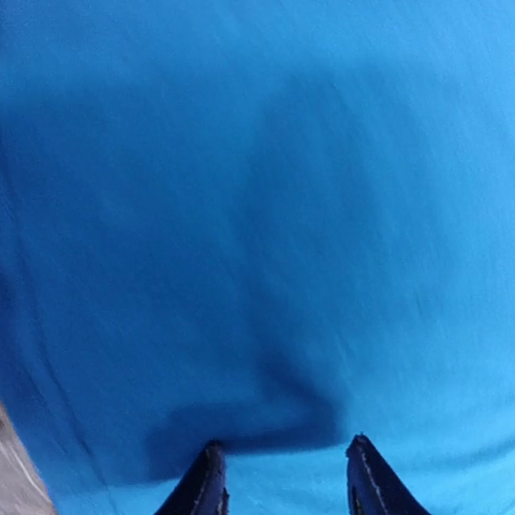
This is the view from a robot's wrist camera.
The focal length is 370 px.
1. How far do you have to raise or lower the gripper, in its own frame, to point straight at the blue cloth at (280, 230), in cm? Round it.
6 cm up
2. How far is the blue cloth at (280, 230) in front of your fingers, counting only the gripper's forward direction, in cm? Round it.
1 cm
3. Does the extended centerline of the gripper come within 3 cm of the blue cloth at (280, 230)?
No
